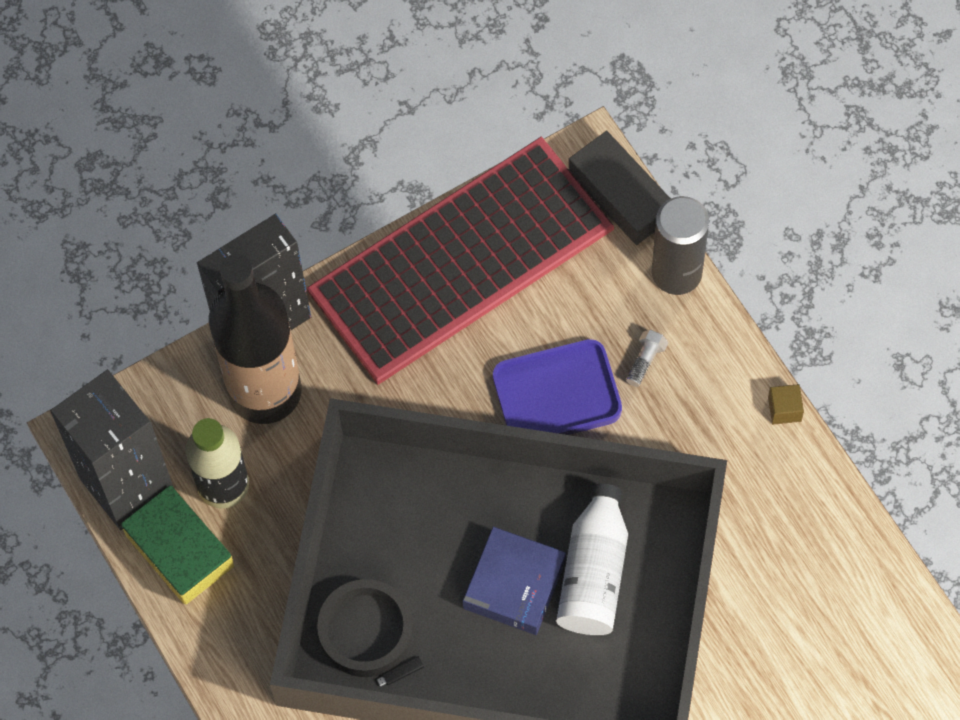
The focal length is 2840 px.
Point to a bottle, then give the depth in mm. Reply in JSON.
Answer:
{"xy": [254, 345], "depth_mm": 2725}

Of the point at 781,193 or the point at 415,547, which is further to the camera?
the point at 781,193

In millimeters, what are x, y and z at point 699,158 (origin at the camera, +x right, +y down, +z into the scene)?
(306, -281, 3951)

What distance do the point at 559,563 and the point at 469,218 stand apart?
1.298ft

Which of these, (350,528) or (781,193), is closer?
(350,528)

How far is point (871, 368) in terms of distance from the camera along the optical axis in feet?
12.547

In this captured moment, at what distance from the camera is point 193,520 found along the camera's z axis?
282.7cm

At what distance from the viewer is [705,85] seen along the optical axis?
3.995m

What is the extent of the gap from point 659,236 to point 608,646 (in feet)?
1.353

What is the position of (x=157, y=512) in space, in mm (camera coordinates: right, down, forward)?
(-322, 152, 2831)

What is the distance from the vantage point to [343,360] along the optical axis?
2929 mm

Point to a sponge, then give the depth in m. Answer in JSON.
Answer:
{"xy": [177, 544], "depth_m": 2.817}

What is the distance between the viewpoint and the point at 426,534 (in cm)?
285.1

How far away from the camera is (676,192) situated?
3.931m

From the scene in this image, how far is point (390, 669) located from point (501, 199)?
51.9 centimetres

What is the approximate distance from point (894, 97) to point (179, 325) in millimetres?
1048

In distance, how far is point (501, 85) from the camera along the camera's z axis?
400.1 centimetres

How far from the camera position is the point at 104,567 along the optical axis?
12.261 ft
